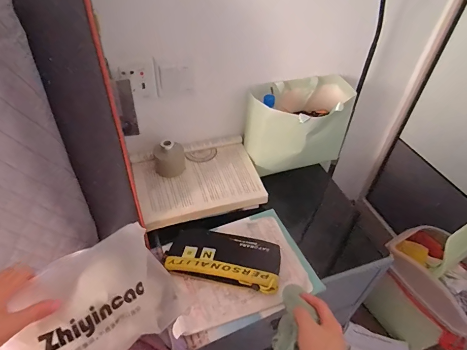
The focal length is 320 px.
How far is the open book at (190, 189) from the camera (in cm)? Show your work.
Opposite edges: (137, 194), (255, 167)
Actual size ≈ 28.3 cm
Size in the image = √((255 - 137)² + (194 - 167)²) = 121 px
Distance = focal length × actual size / size in the image = 320 × 28.3 / 121 = 74.8 cm
